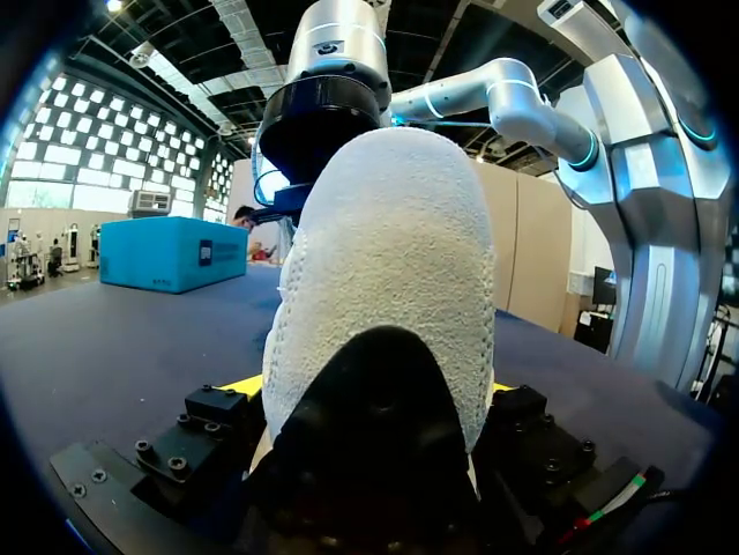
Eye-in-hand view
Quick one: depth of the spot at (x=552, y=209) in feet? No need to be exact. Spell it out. Seven feet.
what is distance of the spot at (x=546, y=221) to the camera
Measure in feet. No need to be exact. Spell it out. Seven feet.
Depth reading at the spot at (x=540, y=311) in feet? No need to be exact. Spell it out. Seven feet.
